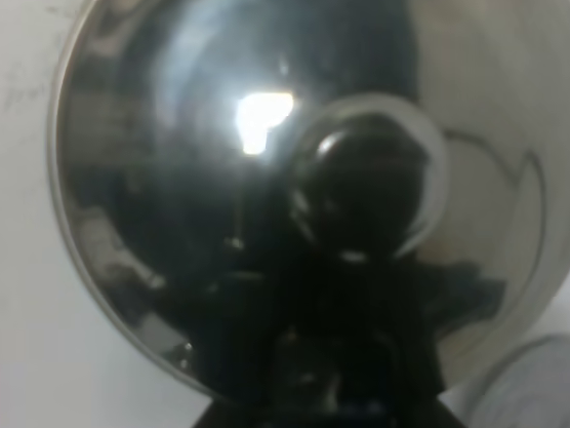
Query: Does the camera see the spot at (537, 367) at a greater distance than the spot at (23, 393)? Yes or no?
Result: Yes.
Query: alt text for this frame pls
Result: Blurry close-up of a reflective round metal lid with a dark knob on a pale surface.
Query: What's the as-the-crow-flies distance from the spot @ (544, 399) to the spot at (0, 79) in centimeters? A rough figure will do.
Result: 27 centimeters.
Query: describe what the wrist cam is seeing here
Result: A large, shiny round metal object, which looks like a pot lid, fills most of the view on a pale surface. It has a dark round knob and mirrors its surroundings, including a bright light. Part of another round, greyish object shows at the bottom right, and the image is a bit blurry.
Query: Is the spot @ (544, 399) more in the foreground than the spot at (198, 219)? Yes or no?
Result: No.
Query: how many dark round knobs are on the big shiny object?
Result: Just one
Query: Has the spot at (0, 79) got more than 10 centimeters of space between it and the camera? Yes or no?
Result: Yes.
